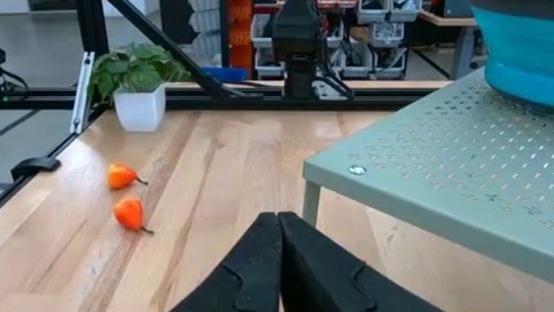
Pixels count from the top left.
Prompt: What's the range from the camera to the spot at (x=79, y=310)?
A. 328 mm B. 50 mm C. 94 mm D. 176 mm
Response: A. 328 mm

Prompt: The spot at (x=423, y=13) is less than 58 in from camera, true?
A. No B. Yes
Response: A. No

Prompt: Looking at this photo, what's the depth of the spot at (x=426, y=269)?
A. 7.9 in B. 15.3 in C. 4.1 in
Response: B. 15.3 in

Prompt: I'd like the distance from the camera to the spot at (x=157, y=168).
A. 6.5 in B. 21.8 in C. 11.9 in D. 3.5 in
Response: B. 21.8 in

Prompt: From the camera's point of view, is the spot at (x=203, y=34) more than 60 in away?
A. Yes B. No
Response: A. Yes

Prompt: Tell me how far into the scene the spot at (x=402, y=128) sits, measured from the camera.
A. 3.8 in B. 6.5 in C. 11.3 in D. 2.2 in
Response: C. 11.3 in

